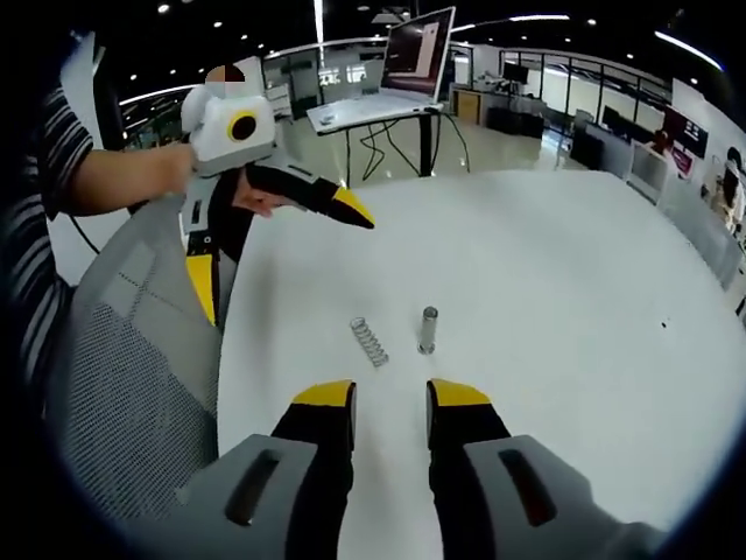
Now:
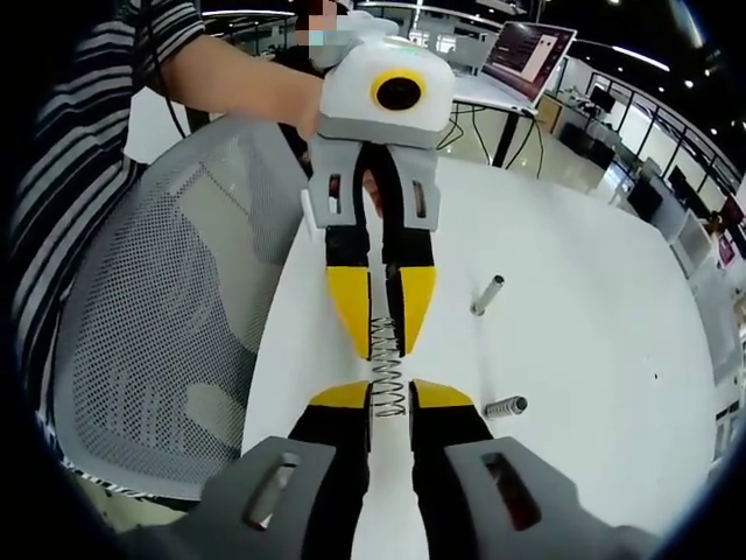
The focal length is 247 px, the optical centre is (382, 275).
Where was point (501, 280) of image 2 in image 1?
[435, 312]
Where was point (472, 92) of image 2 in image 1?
[373, 110]
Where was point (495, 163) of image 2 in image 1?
[424, 173]
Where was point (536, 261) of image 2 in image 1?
[485, 261]
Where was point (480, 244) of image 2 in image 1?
[416, 267]
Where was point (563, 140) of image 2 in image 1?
[491, 126]
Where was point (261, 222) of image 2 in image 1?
[191, 315]
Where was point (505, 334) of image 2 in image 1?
[468, 358]
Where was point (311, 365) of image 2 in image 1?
hidden
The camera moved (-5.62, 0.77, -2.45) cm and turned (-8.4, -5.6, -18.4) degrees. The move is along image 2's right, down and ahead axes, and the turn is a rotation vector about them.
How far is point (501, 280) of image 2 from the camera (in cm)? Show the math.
Match in image 1: (435, 312)
Lens distortion: too large to triangulate
Depth ≈ 20.8 cm
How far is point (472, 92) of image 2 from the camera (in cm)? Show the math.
Match in image 1: (373, 110)
Lens distortion: too large to triangulate
Depth ≈ 38.5 cm
